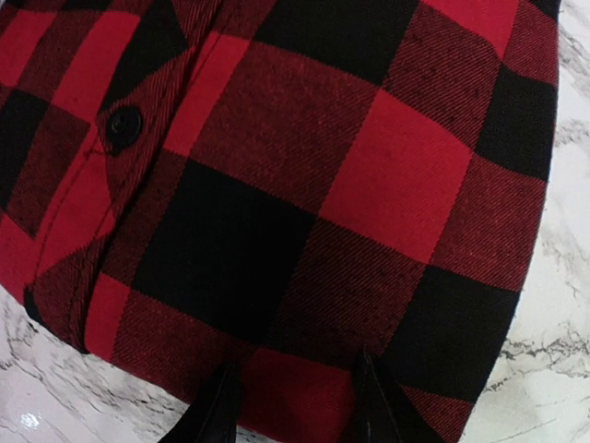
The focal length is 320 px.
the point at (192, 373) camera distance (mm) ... 87
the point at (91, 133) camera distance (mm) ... 89
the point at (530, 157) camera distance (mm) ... 90
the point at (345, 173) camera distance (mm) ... 91
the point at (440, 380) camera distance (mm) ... 86
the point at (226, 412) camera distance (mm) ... 74
